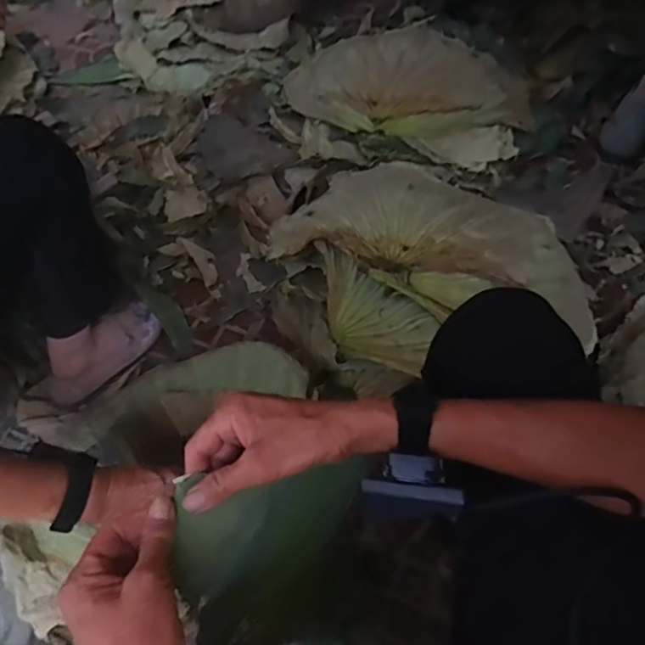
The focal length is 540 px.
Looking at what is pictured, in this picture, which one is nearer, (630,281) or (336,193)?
(336,193)

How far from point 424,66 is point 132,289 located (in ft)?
2.831

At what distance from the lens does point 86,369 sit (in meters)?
0.869

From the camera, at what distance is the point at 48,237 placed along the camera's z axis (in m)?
0.681

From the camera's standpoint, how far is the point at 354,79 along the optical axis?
1.282m

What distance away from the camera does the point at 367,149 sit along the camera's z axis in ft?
4.041

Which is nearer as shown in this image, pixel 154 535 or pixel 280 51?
pixel 154 535

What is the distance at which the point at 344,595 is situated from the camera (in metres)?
0.727

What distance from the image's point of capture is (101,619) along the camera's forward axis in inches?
12.38

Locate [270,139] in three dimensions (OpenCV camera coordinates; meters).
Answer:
(-0.123, -0.431, 1.268)

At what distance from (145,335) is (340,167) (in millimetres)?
559

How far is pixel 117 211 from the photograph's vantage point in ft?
3.535

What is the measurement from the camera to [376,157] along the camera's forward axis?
1.227 metres

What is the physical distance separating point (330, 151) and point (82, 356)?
2.329 ft

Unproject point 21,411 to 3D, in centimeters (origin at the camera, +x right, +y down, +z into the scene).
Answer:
(-48.7, 14.4, 87.1)

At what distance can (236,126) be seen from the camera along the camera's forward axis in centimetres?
127.8

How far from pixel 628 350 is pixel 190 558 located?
814 mm

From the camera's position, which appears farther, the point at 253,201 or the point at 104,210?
the point at 253,201

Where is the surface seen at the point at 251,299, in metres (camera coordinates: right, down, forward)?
(-0.133, -0.044, 1.011)

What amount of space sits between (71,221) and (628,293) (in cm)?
97.0

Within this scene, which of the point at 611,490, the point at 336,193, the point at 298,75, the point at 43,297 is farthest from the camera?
the point at 298,75

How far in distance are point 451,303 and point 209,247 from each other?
0.534 metres

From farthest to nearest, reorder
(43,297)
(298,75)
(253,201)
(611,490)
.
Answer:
(298,75)
(253,201)
(43,297)
(611,490)
